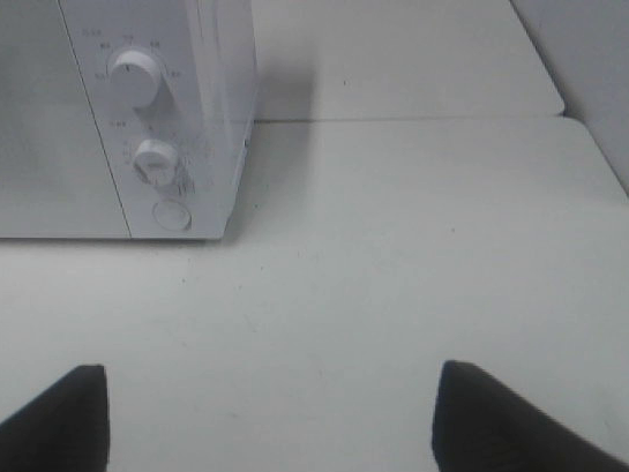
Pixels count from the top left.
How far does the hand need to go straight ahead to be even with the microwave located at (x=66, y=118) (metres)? 0.386
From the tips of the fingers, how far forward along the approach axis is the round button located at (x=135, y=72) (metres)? 0.345
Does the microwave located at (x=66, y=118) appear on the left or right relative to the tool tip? left
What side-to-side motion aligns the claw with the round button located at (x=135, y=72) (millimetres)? 92 left
